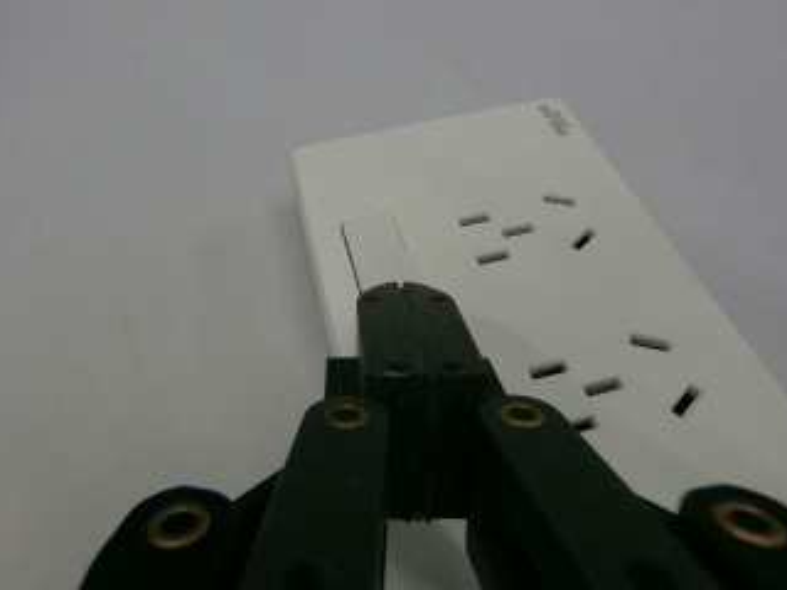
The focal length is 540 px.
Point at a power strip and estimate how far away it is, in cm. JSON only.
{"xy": [581, 296], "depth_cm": 12.1}
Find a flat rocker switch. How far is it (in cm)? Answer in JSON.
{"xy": [370, 247], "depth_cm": 13.3}
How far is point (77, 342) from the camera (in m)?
0.15
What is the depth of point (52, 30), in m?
0.26
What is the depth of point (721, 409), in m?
0.10
